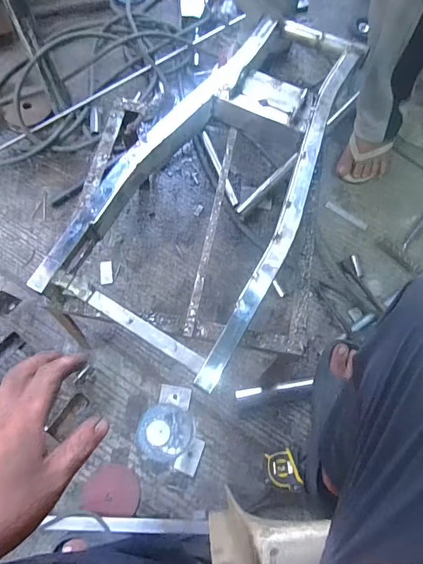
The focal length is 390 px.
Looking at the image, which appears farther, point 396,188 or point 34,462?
point 396,188

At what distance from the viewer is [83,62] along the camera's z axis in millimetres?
1015

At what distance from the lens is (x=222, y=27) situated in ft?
3.55

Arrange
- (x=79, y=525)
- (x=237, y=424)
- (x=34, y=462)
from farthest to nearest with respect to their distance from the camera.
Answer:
(x=237, y=424)
(x=79, y=525)
(x=34, y=462)

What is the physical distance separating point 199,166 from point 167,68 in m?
0.31

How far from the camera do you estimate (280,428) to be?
2.565 ft

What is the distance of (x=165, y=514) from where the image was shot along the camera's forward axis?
2.434 ft

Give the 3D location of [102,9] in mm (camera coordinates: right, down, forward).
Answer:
(-312, -777, 1065)

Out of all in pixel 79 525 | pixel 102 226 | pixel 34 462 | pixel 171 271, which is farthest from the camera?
pixel 171 271

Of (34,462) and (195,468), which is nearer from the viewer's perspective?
(34,462)

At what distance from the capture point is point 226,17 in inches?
42.55

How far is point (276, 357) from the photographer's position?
818mm

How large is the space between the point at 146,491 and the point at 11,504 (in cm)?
54.9

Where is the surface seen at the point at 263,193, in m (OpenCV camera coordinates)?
(0.120, -0.208, 0.906)

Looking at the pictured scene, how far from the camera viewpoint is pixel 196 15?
41.95 inches

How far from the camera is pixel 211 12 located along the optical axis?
42.33 inches

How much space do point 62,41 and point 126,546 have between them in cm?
116.0

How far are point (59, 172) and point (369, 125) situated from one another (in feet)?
2.44

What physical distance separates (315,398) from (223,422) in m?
0.18

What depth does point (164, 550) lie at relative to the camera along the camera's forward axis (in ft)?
2.11

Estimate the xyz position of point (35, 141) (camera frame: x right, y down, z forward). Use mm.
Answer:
(-430, -344, 937)

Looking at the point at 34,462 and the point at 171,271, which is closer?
the point at 34,462

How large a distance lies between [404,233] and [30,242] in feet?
2.81
